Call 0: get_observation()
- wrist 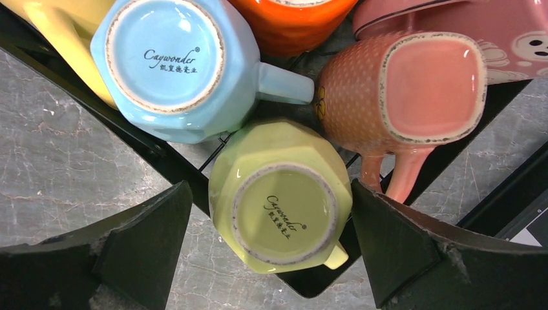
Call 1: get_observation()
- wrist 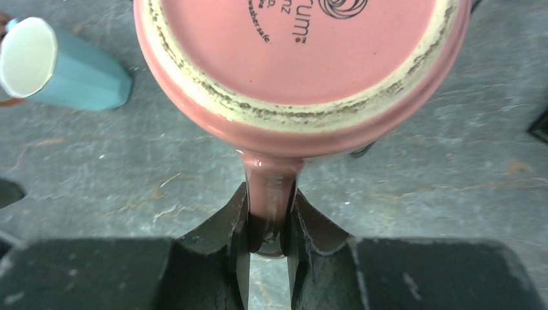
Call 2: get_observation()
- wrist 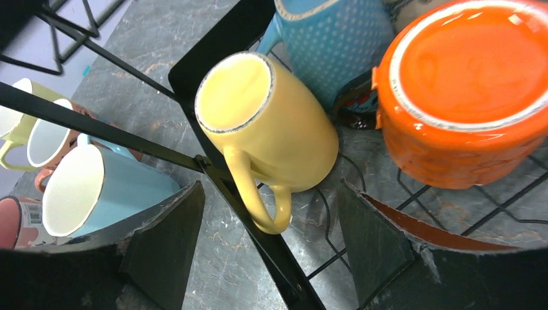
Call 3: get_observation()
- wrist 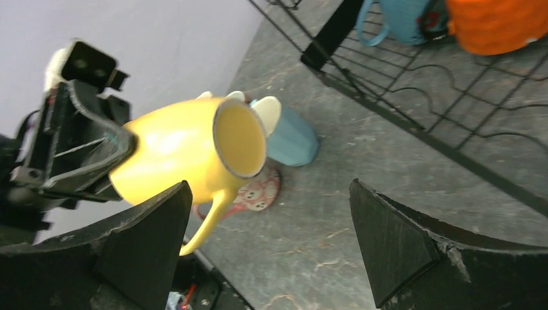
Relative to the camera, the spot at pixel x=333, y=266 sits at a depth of 14.2 inches.
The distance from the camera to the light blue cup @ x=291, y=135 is 15.7 inches.
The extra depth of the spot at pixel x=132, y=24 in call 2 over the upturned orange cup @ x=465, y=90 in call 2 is 15.3 inches.
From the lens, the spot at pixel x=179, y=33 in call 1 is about 2.6 inches away.
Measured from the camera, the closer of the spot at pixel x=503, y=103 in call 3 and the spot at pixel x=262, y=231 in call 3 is the spot at pixel x=503, y=103 in call 3.
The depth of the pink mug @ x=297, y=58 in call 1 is 2.5 inches.
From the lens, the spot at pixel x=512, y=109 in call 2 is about 4.6 inches away.
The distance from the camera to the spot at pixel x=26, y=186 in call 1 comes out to 17.0 inches.
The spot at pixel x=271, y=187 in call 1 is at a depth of 3.6 inches.
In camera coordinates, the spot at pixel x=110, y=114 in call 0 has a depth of 6.8 inches.
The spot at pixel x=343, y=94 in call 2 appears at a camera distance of 7.4 inches.
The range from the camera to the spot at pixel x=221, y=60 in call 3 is 32.6 inches.
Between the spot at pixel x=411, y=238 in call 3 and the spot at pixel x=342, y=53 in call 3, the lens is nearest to the spot at pixel x=411, y=238 in call 3.
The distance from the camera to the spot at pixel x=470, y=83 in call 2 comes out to 5.0 inches.
